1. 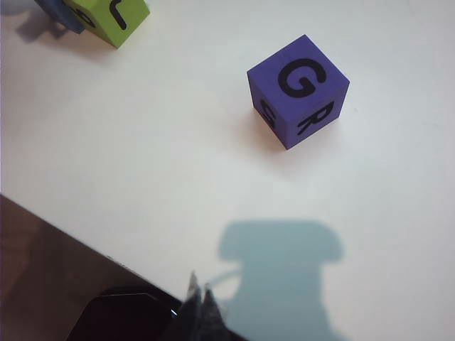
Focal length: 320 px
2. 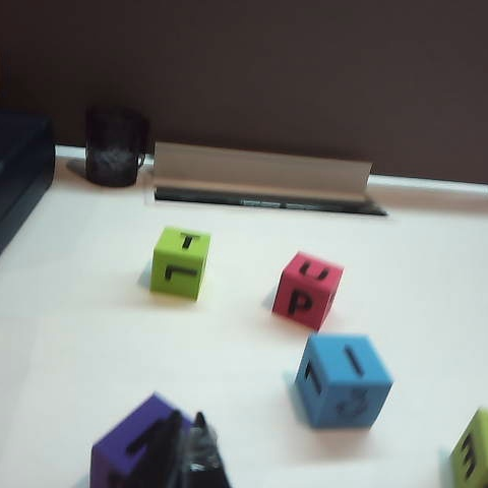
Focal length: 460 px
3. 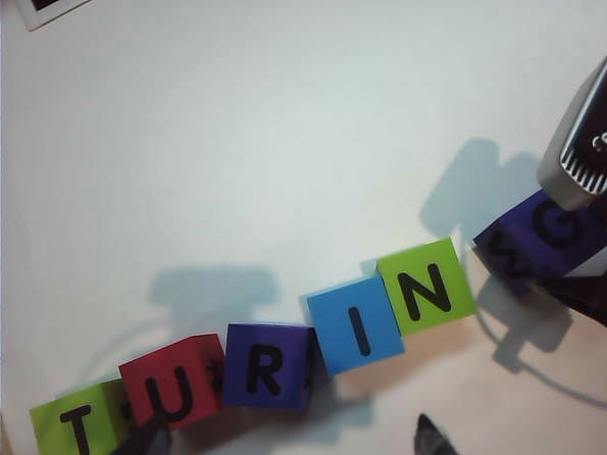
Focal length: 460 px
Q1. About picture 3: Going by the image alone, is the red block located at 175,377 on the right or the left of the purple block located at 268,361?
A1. left

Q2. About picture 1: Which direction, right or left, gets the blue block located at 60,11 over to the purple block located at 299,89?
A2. right

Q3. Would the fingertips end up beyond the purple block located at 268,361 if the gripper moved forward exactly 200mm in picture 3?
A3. Yes.

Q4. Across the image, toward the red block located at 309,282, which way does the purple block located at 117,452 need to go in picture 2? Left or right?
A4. right

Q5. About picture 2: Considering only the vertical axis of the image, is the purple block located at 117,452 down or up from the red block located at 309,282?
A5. down

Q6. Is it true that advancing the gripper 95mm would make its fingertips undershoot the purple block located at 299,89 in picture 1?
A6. Yes.

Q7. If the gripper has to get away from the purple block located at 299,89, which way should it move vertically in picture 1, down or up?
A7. down

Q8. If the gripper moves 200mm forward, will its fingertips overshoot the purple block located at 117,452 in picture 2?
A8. Yes.

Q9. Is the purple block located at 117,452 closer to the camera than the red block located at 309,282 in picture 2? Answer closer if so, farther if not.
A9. closer

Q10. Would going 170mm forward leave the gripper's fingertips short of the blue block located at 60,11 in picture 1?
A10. Yes.

